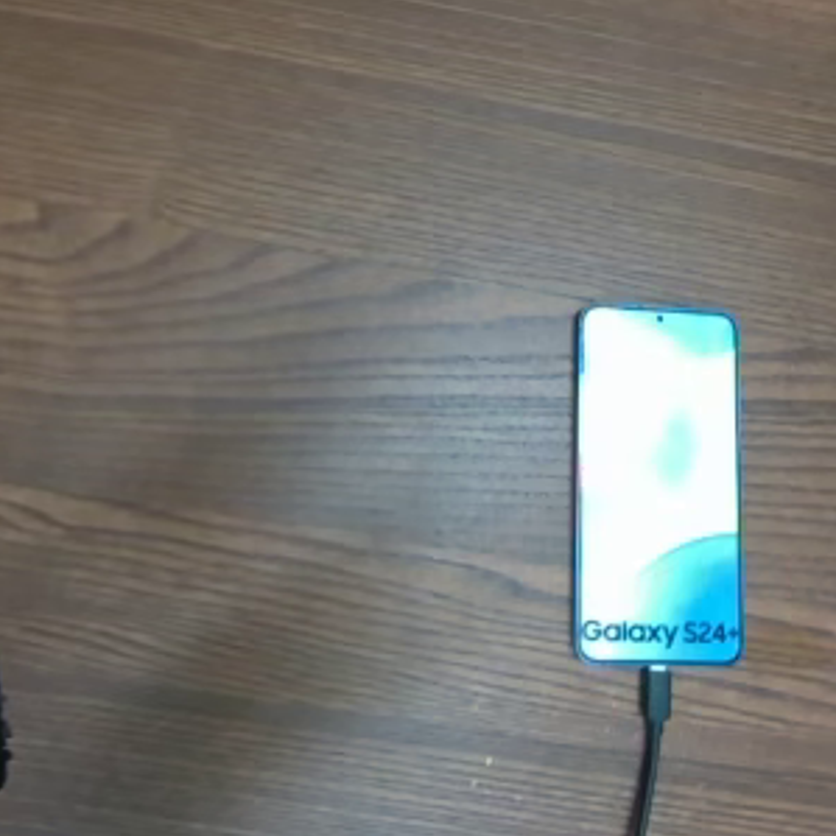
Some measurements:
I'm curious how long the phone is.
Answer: Around 0.156m long.
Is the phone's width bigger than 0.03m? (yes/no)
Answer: Yes
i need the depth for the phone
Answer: That's 0.399m.
